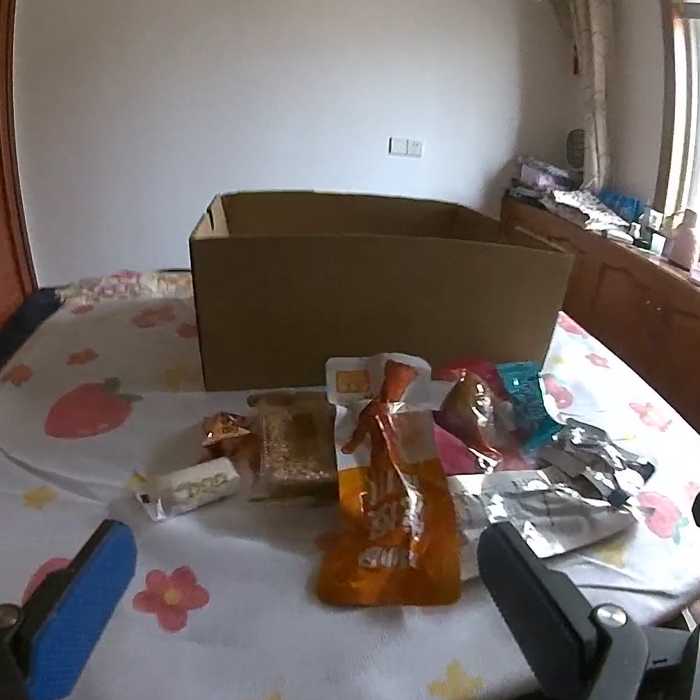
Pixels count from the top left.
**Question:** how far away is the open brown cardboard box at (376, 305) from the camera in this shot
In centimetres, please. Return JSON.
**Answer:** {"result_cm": 30.5}

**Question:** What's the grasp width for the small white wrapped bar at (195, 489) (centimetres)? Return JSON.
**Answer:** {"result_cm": 2.5}

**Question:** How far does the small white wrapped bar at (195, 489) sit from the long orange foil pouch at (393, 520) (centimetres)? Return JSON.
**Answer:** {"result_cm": 10.9}

